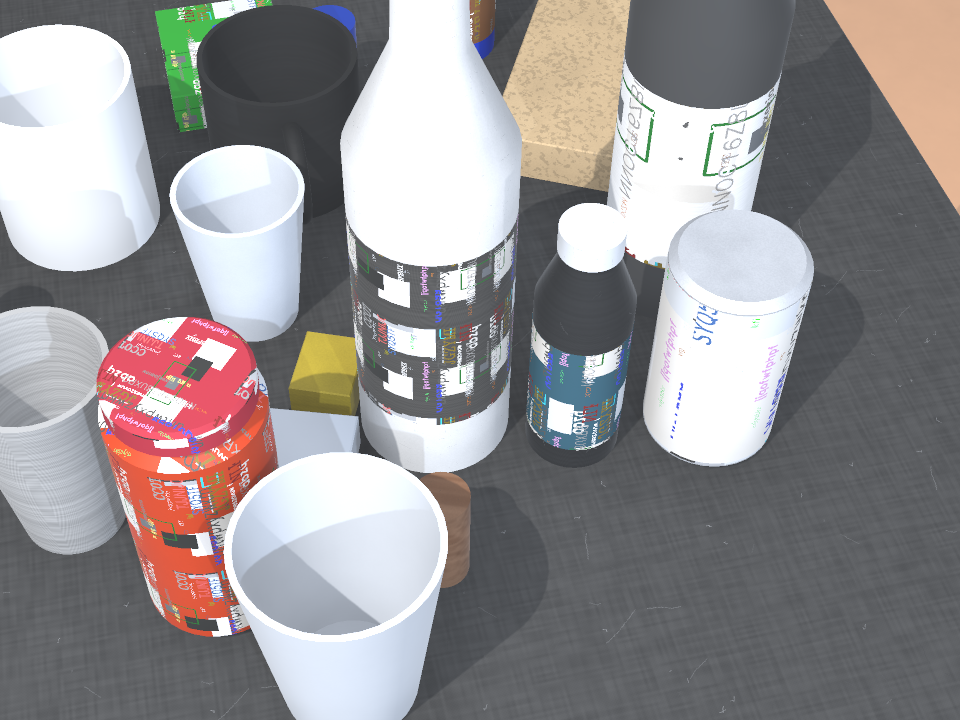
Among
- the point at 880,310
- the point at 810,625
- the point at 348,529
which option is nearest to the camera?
the point at 348,529

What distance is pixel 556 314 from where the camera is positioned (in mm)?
657

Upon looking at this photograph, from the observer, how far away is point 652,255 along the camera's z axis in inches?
30.07

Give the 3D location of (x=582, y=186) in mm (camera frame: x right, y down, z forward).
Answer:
(60, -102, 863)

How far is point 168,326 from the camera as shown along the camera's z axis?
1.928 ft

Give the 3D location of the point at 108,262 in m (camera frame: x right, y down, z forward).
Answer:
(-0.207, -0.054, 0.817)

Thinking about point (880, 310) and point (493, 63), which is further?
point (493, 63)

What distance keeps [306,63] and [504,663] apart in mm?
385

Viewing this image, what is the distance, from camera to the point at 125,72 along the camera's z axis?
0.767 metres

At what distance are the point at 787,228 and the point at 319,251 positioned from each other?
279 millimetres

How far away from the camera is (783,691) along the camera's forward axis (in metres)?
0.658

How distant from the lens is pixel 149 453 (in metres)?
0.562

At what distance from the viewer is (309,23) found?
0.836m

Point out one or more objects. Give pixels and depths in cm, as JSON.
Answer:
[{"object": "block", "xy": [326, 375], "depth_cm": 73.9}, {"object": "can", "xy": [725, 335], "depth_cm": 65.6}]

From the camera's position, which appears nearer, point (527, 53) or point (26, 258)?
point (26, 258)

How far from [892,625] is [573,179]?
32.2 centimetres

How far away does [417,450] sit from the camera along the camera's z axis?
2.355 feet

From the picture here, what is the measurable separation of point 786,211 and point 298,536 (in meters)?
0.382
